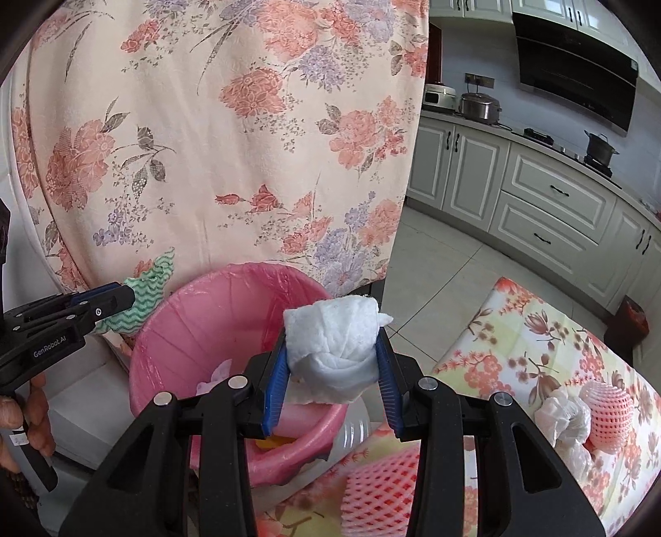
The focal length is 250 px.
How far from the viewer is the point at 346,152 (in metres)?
0.412

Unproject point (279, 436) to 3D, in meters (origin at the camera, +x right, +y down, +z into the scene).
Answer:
(-0.072, 0.221, 0.289)

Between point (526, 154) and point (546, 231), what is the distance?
1.566ft

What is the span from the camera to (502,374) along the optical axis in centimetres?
25.3

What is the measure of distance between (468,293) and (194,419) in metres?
1.383

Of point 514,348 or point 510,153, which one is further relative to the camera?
point 510,153

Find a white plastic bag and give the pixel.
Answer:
(566,417)

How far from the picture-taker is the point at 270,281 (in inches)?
11.85

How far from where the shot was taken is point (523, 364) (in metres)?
0.256

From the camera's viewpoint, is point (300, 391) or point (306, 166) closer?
point (300, 391)

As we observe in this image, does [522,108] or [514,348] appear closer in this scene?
[514,348]

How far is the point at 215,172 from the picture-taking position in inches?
11.42

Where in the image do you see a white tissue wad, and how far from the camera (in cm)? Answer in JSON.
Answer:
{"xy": [335, 335], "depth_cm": 10.7}

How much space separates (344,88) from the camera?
0.335m

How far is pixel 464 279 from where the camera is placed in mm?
1296

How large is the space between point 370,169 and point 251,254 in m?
0.278

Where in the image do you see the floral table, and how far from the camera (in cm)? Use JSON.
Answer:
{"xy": [537, 355], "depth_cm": 26.1}

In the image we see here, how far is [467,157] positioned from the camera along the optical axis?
1.347m

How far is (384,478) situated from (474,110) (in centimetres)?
185.2

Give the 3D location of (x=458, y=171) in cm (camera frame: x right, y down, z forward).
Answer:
(83.5, -67.2, 144.6)
